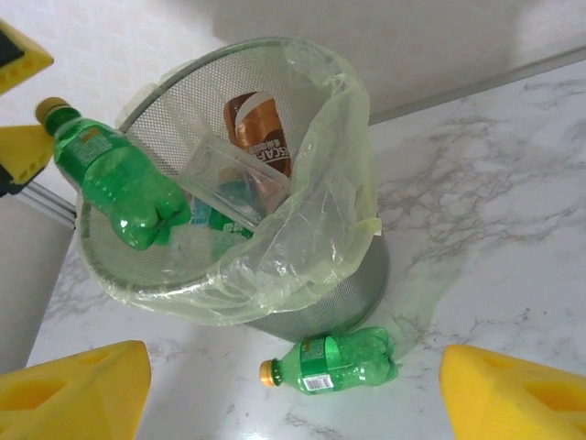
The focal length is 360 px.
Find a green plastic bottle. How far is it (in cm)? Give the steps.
Position in the image: (328, 364)
Edges: (261, 379), (392, 352)
Apparent size = √((392 − 261)² + (379 − 352)²) = 134 px
Actual size ≈ 15.8 cm
Distance from the camera = focal length × actual size ÷ apparent size = 360 × 15.8 ÷ 134 = 42.4 cm
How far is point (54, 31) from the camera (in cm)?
51.0
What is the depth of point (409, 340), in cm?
42.7
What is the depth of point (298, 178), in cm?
22.2
